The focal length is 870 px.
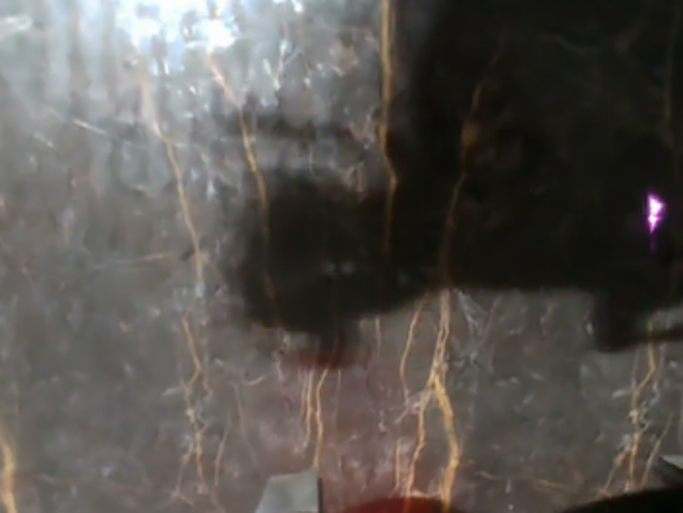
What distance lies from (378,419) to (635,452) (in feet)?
0.295

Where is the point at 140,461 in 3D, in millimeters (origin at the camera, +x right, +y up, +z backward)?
(-67, -68, -288)

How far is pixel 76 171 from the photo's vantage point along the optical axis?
249mm

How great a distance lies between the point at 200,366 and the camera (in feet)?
0.906

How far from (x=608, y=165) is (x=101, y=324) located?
0.160 m

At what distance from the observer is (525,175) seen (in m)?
0.259

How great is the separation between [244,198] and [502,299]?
0.282 ft

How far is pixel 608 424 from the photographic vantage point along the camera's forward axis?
29.5cm

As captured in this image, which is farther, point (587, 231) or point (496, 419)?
point (496, 419)

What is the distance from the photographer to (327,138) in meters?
0.251

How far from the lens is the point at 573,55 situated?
247mm

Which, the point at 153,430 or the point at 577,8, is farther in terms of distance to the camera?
the point at 153,430

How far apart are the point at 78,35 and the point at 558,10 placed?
13.0 cm

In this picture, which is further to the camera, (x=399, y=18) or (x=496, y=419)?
(x=496, y=419)

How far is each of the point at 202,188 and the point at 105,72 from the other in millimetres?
41

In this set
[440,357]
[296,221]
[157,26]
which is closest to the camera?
[157,26]

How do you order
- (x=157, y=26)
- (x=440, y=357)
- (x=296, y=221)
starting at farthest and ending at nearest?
(x=440, y=357), (x=296, y=221), (x=157, y=26)

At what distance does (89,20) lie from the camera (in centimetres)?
23.4

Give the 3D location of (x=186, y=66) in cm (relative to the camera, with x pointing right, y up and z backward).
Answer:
(-4.2, 5.2, -24.1)

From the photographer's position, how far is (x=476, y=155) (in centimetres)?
25.6

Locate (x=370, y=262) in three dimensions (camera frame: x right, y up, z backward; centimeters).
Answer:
(0.9, -0.2, -26.6)

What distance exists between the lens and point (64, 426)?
281 mm

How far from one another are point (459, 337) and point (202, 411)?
8.6 cm
